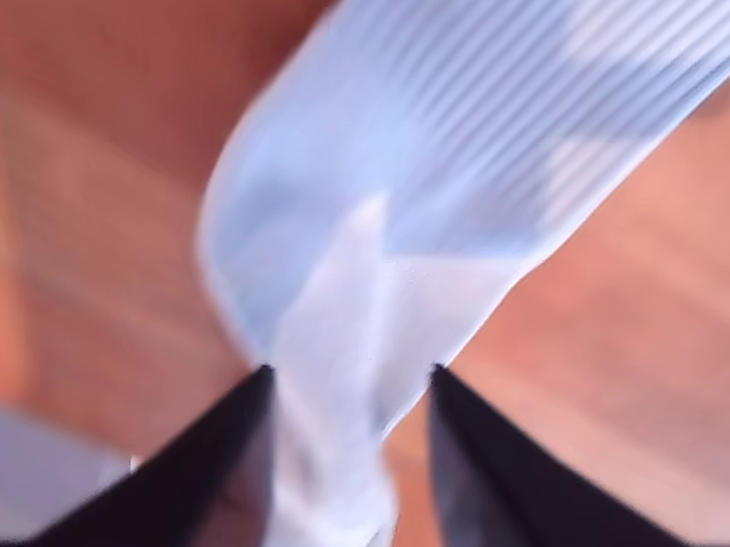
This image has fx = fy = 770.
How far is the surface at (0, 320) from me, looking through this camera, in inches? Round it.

7in

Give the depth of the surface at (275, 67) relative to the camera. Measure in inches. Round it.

6in

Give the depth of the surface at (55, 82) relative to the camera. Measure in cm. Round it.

15cm

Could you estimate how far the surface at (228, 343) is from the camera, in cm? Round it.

19cm

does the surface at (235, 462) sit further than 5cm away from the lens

Yes

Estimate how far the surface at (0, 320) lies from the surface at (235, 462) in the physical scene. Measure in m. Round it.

0.12m

